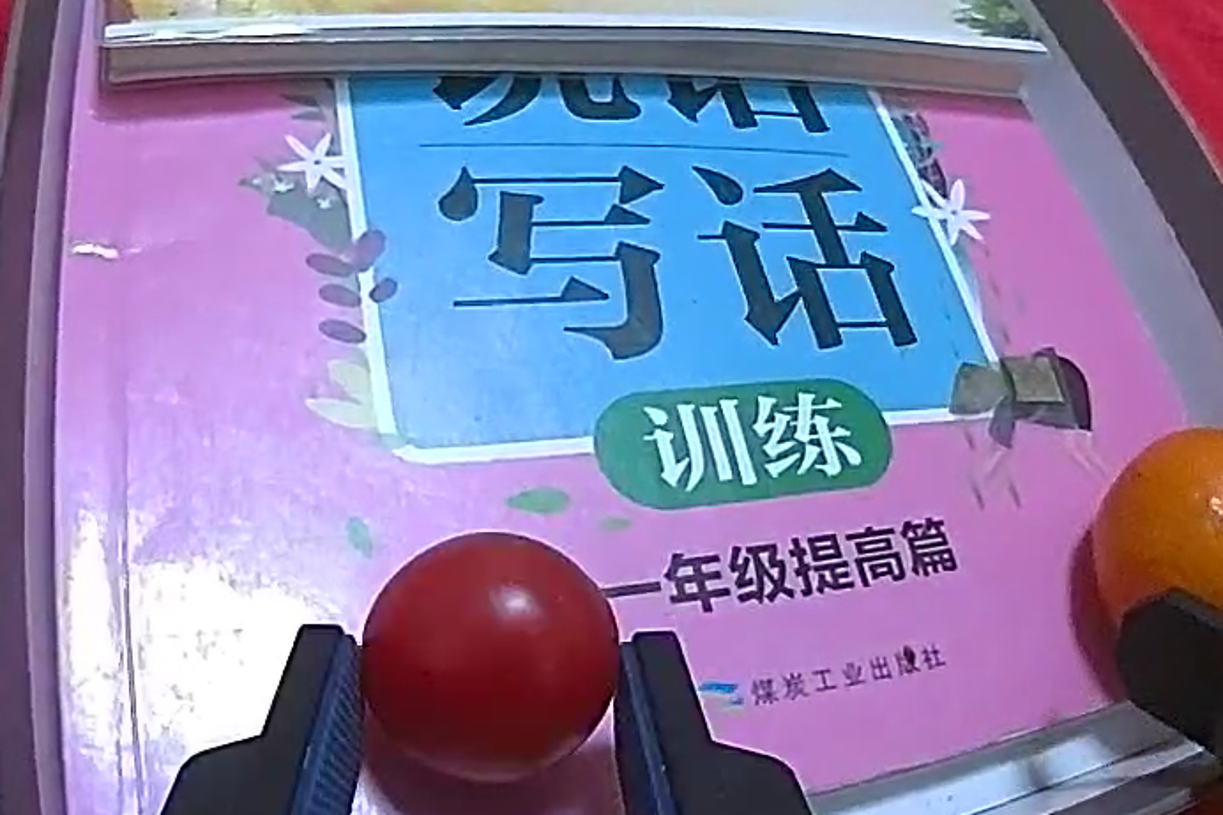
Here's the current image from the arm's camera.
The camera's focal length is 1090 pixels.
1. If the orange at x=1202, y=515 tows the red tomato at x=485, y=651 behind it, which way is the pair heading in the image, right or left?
Right.
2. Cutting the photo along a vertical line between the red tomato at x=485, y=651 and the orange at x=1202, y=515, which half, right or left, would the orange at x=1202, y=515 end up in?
Right.
